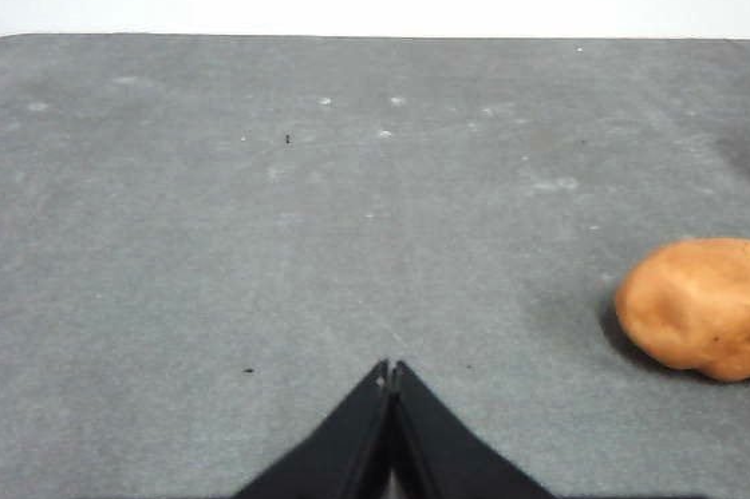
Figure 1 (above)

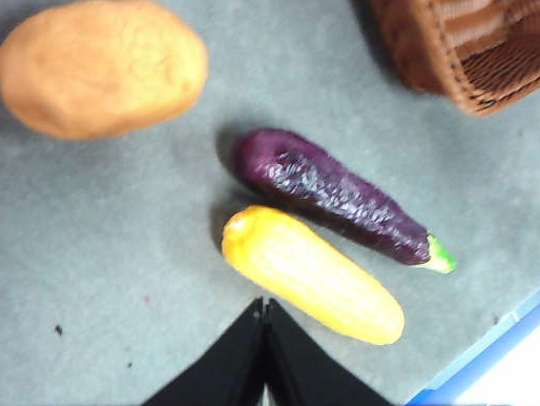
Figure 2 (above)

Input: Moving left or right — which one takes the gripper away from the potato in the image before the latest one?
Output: Left
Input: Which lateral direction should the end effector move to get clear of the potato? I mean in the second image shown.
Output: Right
